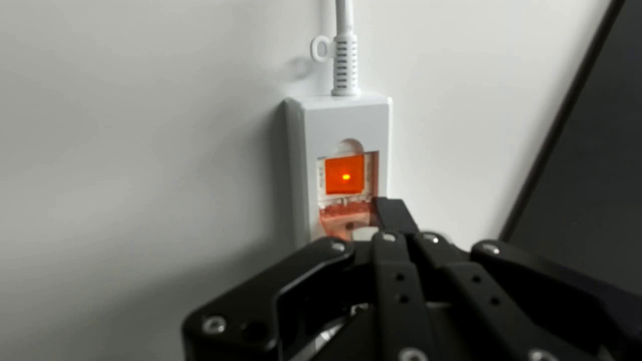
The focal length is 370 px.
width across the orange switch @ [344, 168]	2.0 cm.
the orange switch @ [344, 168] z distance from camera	18.6 cm.
